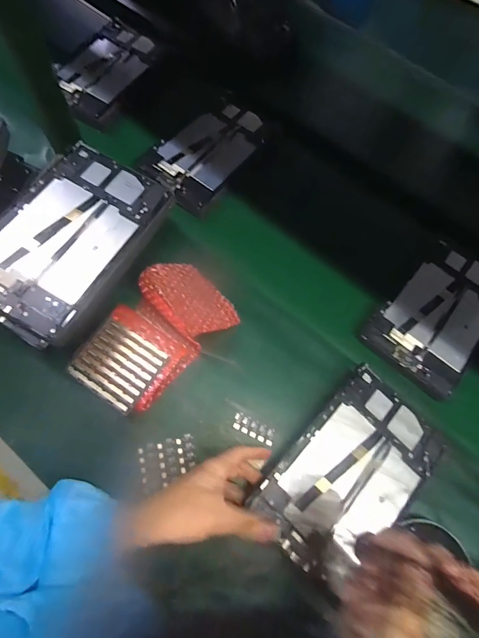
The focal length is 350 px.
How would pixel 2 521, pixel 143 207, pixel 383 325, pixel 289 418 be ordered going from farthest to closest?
pixel 289 418
pixel 383 325
pixel 143 207
pixel 2 521

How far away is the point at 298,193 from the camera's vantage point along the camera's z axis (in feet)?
2.178

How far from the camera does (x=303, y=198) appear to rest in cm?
66.1

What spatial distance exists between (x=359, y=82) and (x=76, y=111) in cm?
66.5

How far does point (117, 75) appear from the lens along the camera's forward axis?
2.231 ft

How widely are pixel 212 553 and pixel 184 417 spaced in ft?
0.594

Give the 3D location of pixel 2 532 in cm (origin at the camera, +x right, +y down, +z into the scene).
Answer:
(-23.5, 21.1, 34.3)

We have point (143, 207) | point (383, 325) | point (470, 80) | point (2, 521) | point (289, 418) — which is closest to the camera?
point (2, 521)

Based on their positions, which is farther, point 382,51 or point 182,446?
point 382,51

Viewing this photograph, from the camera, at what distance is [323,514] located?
39.8cm

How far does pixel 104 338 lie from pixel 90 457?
165 millimetres

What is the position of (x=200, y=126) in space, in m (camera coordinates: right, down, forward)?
(-0.072, -0.357, 0.645)

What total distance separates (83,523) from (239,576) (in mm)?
223

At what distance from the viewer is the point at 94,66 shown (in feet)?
2.236

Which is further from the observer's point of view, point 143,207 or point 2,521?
point 143,207

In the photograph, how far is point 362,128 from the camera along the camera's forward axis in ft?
3.062

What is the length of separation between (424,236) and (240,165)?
33.3 cm

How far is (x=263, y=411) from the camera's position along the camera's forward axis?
0.655 metres

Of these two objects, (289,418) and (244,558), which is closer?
(244,558)

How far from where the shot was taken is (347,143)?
3.169 feet

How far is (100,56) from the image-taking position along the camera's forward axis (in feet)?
2.264

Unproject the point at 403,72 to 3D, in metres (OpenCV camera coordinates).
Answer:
(0.386, -0.581, 0.817)

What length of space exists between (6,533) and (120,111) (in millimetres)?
678
